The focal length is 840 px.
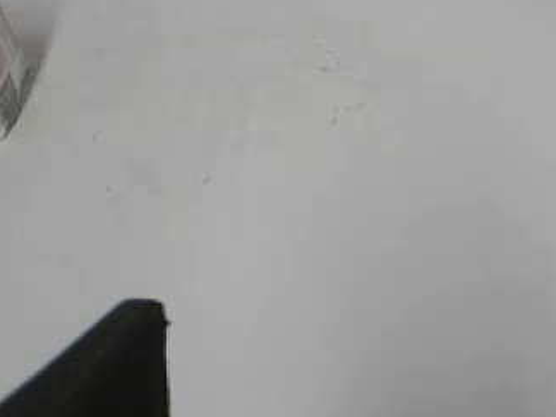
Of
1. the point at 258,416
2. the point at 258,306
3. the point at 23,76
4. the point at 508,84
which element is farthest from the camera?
the point at 23,76

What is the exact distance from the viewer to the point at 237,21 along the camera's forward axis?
503mm

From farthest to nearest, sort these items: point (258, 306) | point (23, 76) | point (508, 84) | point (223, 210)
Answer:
1. point (23, 76)
2. point (508, 84)
3. point (223, 210)
4. point (258, 306)

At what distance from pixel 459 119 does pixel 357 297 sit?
0.12 m

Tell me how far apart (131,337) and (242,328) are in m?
0.28

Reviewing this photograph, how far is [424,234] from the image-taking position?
1.325 ft

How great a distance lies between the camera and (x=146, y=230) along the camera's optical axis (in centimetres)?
42.2

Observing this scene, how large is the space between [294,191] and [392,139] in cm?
6.0

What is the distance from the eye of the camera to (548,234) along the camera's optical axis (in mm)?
397

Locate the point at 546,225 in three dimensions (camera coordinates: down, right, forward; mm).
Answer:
(9, 131, 399)

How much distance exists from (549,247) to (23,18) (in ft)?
1.10

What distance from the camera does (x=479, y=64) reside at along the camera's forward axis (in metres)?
0.47

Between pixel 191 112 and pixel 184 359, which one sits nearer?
pixel 184 359

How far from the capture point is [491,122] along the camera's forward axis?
1.444 feet

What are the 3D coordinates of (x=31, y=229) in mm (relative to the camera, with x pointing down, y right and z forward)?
(10, -118, 430)

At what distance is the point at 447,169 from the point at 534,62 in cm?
9.2

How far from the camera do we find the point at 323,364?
1.219 feet

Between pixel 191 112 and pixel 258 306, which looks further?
pixel 191 112

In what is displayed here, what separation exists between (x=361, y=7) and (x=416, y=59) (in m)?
0.05

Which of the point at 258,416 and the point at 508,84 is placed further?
the point at 508,84

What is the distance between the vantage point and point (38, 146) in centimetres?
46.1

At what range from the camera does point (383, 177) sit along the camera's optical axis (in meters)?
0.43

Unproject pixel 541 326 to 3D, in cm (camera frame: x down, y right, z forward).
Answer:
(5.3, 11.8, 36.9)
